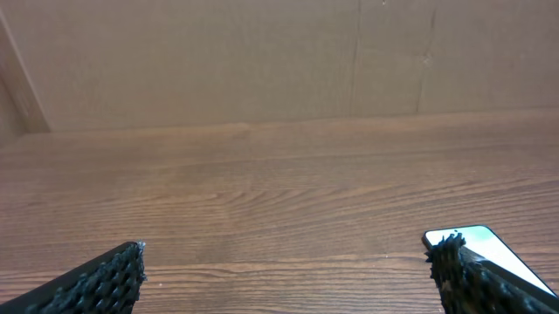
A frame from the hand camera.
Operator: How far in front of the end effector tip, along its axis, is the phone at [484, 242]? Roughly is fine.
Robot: Roughly 15 cm.
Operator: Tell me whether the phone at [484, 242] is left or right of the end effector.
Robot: Right.
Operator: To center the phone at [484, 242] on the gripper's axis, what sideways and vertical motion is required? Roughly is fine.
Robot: Right 21 cm; down 14 cm.
